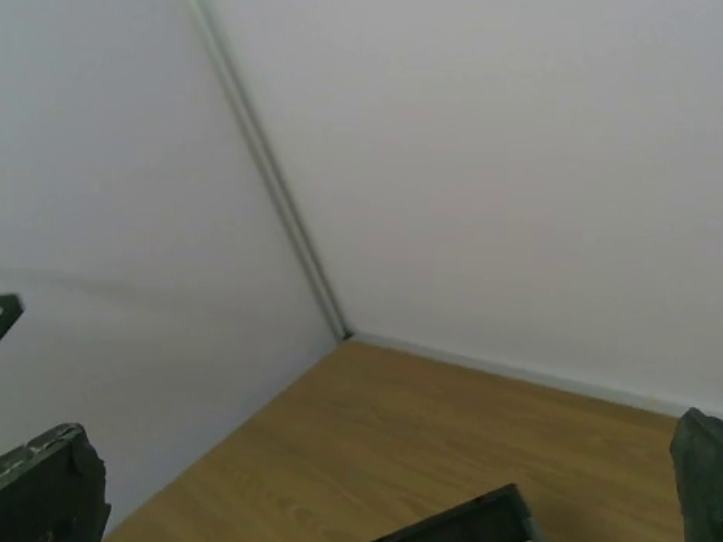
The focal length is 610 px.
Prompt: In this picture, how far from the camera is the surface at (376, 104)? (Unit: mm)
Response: That's 726 millimeters.

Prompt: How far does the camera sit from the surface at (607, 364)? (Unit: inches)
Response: Maybe 26.8 inches.

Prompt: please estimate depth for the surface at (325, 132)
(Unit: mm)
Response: It's 831 millimeters away.

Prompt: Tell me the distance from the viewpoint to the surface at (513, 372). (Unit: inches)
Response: Estimated at 30.9 inches.

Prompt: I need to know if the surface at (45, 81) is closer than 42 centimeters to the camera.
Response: No

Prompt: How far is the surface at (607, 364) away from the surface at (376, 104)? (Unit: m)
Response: I'd say 0.406 meters.

